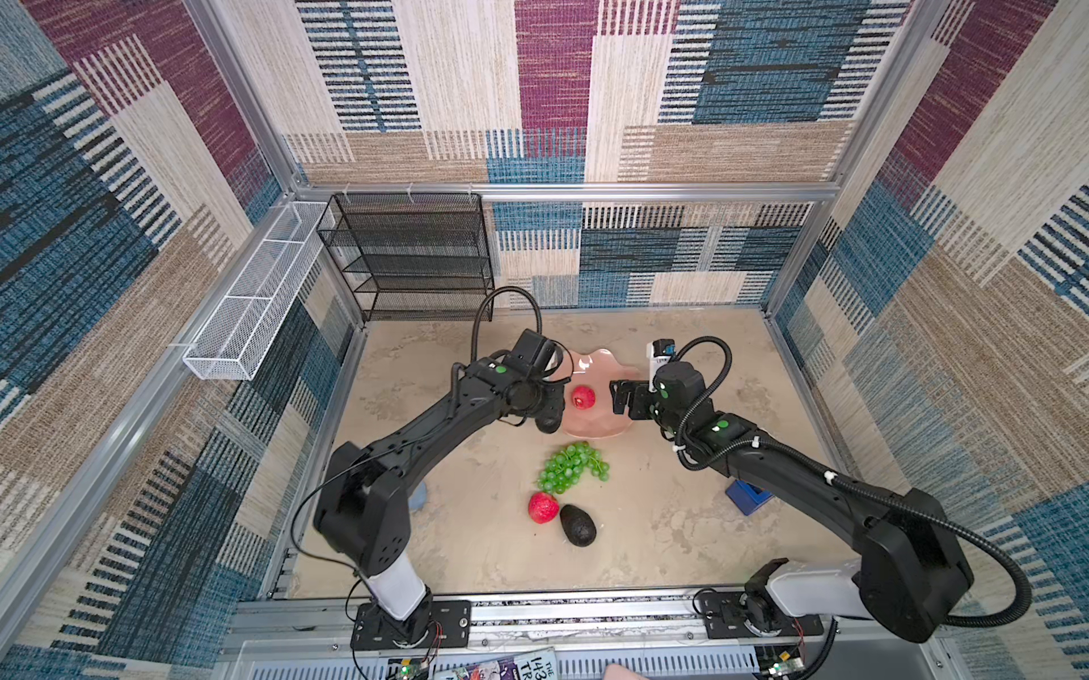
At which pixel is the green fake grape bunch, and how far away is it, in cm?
(565, 467), 89.0 cm
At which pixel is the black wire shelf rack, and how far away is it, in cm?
(401, 262), 114.1 cm
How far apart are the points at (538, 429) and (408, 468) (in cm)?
39.3
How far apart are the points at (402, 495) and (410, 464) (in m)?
0.036
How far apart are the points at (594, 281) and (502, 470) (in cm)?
57.3
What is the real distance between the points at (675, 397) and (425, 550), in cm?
56.5
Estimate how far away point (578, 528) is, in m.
0.794
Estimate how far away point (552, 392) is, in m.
0.773
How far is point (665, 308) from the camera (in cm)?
128.2
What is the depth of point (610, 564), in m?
0.811
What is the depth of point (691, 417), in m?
0.638
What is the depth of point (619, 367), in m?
1.042
